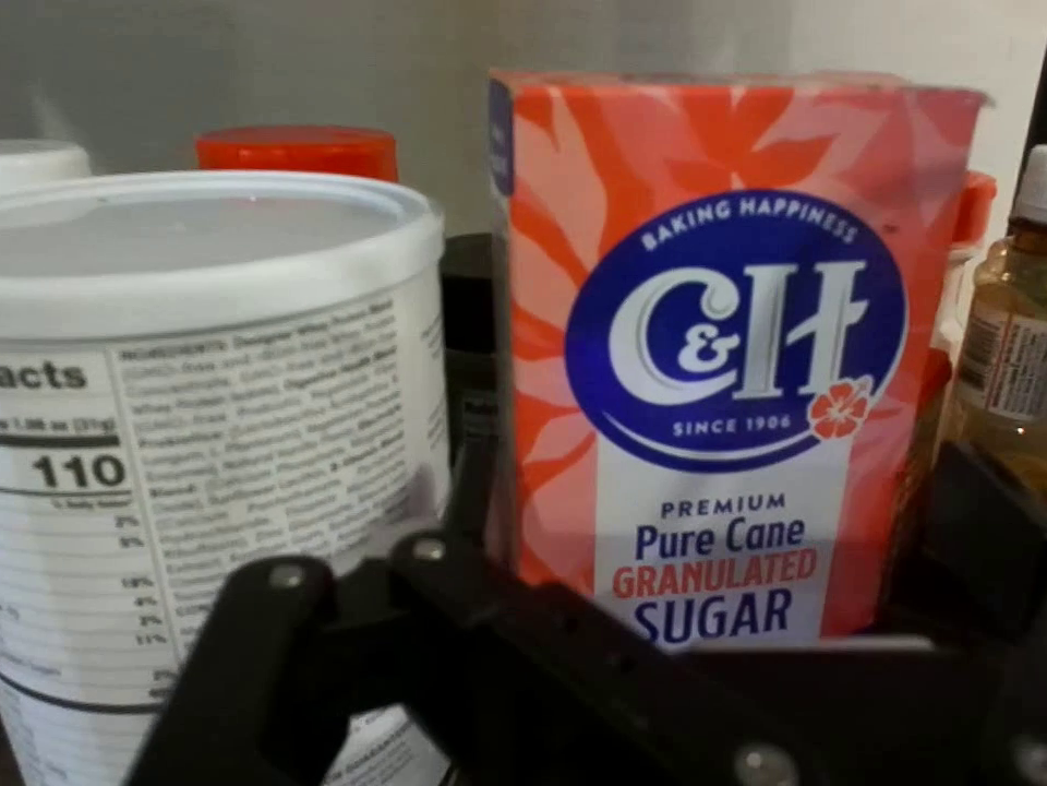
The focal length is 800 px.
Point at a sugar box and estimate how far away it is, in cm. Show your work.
Pixel: (732, 349)
Endpoints: (505, 359), (918, 366)
Apparent span = sqrt((918 - 505)^2 + (366 - 359)^2) = 413 px
Real span: about 9.4 cm
Distance = focal length * real span / apparent span = 800 * 9.4 / 413 = 18.2 cm
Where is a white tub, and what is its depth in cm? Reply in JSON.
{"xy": [164, 436], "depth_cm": 12.1}
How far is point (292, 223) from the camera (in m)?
0.154
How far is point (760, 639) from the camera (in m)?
0.206
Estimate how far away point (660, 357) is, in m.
0.168
